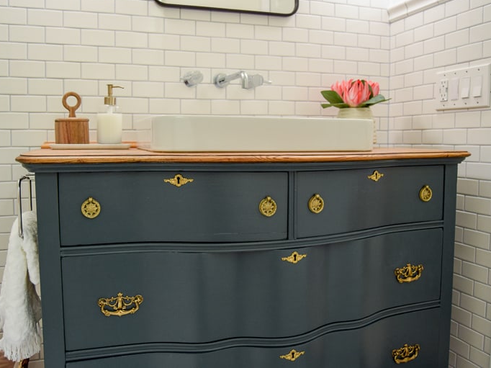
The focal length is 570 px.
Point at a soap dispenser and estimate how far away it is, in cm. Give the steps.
Pixel: (109, 120)
Opposite edges: (108, 143), (111, 84)
Size in pixels = sqrt((111 - 108)^2 + (143 - 84)^2) = 59 px
True size ≈ 15.3 cm
Depth = focal length * true size / size in pixels = 570 * 15.3 / 59 = 147.8 cm
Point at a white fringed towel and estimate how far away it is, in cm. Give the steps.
Pixel: (20, 293)
Opposite edges: (16, 361), (24, 212)
Size in pixels = sqrt((24 - 16)^2 + (361 - 212)^2) = 149 px
True size ≈ 33.3 cm
Depth = focal length * true size / size in pixels = 570 * 33.3 / 149 = 127.4 cm
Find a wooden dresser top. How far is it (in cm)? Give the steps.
Pixel: (221, 158)
Opposite edges: (16, 158), (466, 155)
Size in pixels = sqrt((466 - 16)^2 + (158 - 155)^2) = 450 px
True size ≈ 99.5 cm
Depth = focal length * true size / size in pixels = 570 * 99.5 / 450 = 126.0 cm
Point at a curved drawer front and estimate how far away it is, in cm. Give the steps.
Pixel: (243, 289)
Opposite edges: (65, 307), (439, 269)
Size in pixels = sqrt((439 - 65)^2 + (307 - 269)^2) = 376 px
True size ≈ 86.1 cm
Depth = focal length * true size / size in pixels = 570 * 86.1 / 376 = 130.5 cm
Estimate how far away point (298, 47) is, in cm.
183.1
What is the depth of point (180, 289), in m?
1.277
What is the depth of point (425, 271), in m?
1.525
